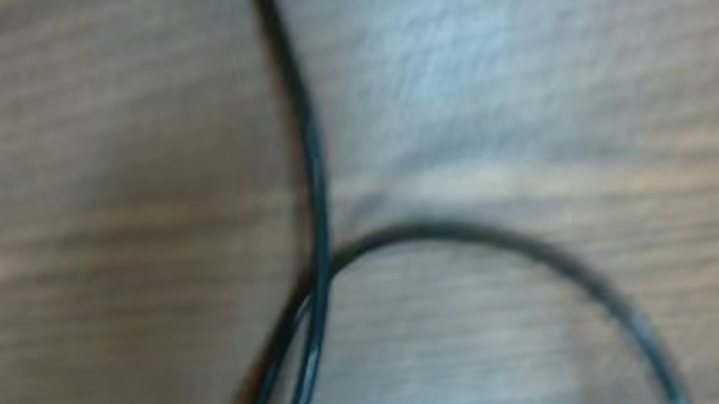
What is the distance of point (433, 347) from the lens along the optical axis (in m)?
0.20

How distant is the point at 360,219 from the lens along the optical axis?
193 mm

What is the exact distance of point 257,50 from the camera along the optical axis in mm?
185

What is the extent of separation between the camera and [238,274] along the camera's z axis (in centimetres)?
19.3

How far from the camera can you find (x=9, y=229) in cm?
18.8

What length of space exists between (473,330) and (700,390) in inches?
2.94

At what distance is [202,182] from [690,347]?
151 mm

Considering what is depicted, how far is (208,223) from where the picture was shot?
0.625 feet

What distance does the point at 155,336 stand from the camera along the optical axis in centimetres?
19.4

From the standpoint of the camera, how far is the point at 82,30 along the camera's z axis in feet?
0.60

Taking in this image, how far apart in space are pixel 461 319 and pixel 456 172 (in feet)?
0.14

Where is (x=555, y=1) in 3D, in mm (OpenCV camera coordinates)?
(52, -52, 188)

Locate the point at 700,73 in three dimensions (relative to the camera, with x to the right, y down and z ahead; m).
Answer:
(0.093, -0.035, 0.193)

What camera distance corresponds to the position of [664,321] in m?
0.20

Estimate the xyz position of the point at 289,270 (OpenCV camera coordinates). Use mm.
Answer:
(-19, 19, 194)

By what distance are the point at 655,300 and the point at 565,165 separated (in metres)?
0.05

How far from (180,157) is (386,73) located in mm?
59

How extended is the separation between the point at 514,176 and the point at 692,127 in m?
0.05
